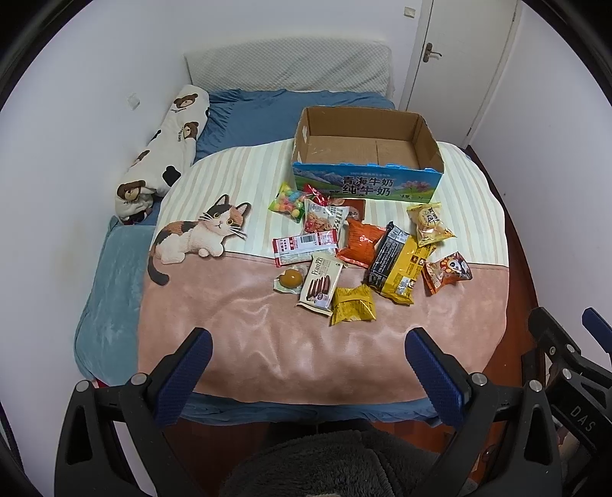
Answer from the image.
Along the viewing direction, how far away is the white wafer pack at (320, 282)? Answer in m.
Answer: 0.430 m.
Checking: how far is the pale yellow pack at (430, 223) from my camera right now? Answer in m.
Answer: 0.427 m.
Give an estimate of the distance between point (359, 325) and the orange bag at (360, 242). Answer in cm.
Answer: 15.8 cm.
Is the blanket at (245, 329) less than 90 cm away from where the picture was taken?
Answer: Yes.
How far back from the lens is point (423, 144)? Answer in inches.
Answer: 19.6 in.
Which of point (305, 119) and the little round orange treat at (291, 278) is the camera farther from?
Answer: Point (305, 119).
